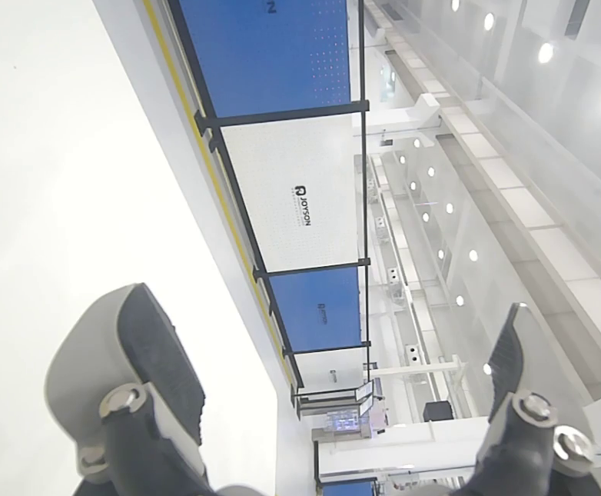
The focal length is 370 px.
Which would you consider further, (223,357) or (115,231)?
(223,357)

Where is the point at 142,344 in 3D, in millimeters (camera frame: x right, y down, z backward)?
(-41, 26, -95)

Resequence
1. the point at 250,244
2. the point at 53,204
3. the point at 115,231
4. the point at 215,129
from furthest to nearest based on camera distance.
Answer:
the point at 250,244, the point at 215,129, the point at 115,231, the point at 53,204

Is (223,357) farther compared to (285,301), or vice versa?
(285,301)

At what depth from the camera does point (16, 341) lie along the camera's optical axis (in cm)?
24.3

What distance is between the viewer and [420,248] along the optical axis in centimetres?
585.9

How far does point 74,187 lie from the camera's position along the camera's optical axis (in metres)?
0.324

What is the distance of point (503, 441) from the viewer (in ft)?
0.225

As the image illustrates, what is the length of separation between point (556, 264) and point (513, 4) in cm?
283.9

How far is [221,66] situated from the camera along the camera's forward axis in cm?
223.2

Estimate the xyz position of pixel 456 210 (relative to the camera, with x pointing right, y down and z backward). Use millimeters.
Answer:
(2285, -548, -5102)

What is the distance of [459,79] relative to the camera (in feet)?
16.950

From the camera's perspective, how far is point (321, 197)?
247.0 centimetres

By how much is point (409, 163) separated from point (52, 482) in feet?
21.248

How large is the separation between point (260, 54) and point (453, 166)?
3.906 metres

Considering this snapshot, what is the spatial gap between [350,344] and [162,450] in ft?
11.436

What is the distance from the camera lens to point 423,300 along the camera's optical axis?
5306 mm

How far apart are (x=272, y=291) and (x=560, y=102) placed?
3.294m

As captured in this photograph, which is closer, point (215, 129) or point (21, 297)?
point (21, 297)

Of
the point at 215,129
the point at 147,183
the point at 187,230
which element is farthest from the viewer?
the point at 215,129

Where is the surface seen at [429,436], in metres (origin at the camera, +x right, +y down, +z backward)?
(1.346, 1.958, -3.424)

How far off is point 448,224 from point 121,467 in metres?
5.817

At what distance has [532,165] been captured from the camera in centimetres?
382.6
